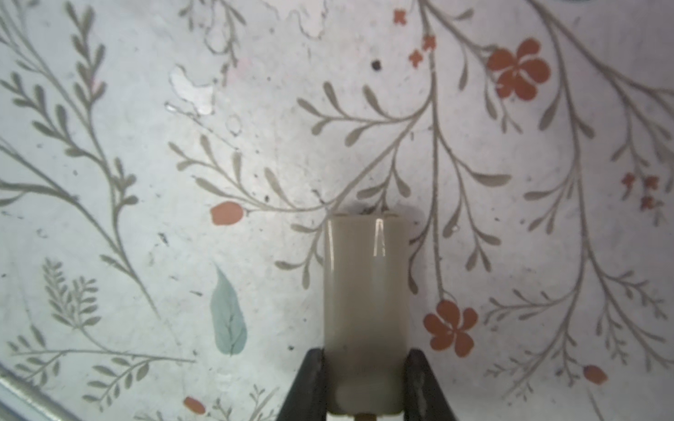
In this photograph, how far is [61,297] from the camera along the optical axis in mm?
116

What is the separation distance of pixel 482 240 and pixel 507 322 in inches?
1.07

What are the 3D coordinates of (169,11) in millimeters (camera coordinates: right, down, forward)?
(-45, -51, 86)

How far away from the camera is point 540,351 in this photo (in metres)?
0.095

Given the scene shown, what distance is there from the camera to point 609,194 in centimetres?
8.0

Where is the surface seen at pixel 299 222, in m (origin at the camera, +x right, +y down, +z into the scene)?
(-0.011, 0.003, 0.096)

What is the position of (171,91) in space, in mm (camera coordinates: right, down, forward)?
(-47, -32, 91)

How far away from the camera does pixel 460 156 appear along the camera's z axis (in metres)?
0.083

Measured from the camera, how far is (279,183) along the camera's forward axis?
0.307 ft

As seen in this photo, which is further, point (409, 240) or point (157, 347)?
point (157, 347)

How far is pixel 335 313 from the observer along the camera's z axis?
0.084 meters

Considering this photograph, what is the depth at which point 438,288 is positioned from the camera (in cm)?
9.4

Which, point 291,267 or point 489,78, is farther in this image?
point 291,267

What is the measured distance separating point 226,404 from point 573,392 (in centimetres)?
11.8

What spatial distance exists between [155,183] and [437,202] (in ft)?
0.281

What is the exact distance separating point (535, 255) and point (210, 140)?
0.102 metres

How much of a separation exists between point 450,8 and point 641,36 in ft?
0.161

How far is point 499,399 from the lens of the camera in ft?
0.332

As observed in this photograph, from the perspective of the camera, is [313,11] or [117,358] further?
[117,358]

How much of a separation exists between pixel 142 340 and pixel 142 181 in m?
0.053

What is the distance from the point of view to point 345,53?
0.081 metres
